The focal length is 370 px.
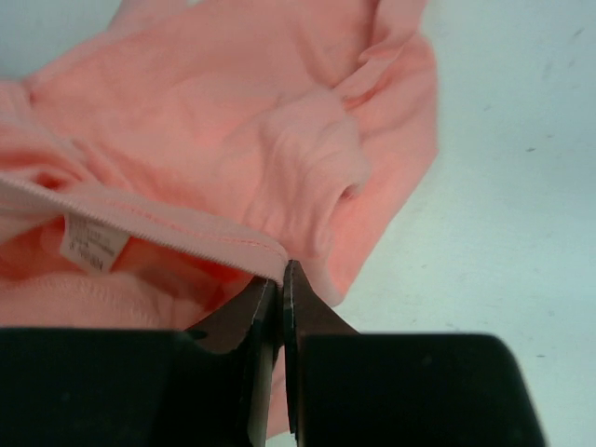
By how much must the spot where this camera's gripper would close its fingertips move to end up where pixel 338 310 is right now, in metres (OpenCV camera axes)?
(0.038, 0.047, 0.135)

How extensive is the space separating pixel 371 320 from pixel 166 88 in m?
0.22

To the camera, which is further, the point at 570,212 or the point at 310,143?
the point at 570,212

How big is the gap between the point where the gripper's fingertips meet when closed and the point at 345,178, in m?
0.07

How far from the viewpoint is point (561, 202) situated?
12.21 inches

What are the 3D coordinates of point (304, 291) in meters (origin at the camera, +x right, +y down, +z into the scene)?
(0.002, 0.019, 0.111)

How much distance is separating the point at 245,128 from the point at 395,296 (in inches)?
6.81

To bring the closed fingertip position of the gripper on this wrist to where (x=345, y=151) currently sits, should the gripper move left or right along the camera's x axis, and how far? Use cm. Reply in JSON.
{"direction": "right", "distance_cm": 3.3}

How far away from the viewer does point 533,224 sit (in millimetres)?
307

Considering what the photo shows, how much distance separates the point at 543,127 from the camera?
307mm

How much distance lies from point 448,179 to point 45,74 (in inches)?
11.26

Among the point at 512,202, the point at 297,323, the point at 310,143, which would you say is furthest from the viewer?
the point at 512,202

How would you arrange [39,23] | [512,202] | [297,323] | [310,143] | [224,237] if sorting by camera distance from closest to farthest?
[297,323] → [224,237] → [310,143] → [39,23] → [512,202]

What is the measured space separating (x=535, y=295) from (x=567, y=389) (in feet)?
0.28

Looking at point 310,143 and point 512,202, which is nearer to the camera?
point 310,143

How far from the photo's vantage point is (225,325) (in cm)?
8.4

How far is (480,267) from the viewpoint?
0.984 ft

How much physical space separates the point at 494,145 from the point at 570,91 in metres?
0.09

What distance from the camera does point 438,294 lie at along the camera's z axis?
29.5 centimetres

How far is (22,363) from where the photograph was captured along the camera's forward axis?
0.107 feet

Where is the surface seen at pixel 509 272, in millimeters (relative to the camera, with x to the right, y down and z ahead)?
(178, 36, 304)

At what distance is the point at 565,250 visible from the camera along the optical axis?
31.1 centimetres

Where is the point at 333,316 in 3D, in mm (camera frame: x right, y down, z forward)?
(9, 22, 92)

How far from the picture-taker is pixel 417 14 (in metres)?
0.25

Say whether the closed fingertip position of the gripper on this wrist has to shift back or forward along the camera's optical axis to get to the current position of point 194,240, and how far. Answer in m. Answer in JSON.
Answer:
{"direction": "back", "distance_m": 0.031}

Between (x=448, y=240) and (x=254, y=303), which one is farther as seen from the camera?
(x=448, y=240)

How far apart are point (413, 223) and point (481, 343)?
268 mm
